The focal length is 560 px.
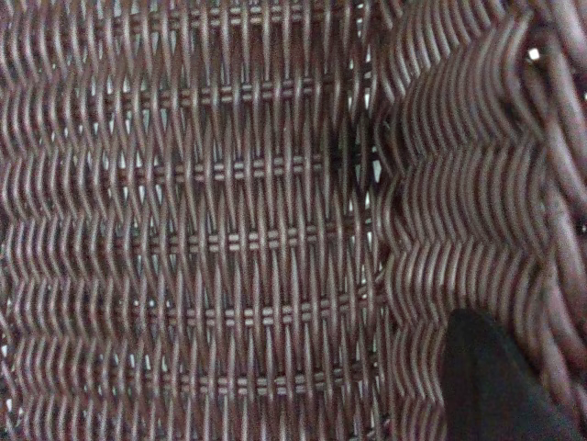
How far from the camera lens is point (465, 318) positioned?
0.406 feet

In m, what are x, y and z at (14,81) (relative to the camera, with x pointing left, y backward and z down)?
(0.113, -0.224, -0.058)

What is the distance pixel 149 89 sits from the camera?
0.21m

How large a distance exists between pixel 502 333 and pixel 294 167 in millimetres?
112

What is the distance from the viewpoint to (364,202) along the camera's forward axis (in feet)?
0.67

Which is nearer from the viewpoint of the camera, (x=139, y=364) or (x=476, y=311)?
(x=476, y=311)

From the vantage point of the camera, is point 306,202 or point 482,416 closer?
point 482,416

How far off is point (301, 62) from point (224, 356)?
0.11 meters

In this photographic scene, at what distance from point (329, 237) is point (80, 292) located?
0.343ft

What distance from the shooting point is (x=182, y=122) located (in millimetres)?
211

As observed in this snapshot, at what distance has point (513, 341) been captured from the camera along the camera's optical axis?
109mm

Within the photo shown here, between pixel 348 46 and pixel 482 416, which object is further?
pixel 348 46

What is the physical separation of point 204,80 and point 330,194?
62mm

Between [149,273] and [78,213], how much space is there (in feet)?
0.13

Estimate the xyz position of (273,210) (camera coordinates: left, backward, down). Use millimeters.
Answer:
(10, -208, -6)

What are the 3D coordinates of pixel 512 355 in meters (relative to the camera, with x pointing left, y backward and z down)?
(-0.039, -0.103, 0.023)

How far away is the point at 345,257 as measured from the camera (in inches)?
8.10

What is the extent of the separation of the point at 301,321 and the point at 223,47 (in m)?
0.10

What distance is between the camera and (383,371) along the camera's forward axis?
0.659ft

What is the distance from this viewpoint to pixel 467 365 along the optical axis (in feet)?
0.36

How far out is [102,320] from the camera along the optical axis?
23.0 cm
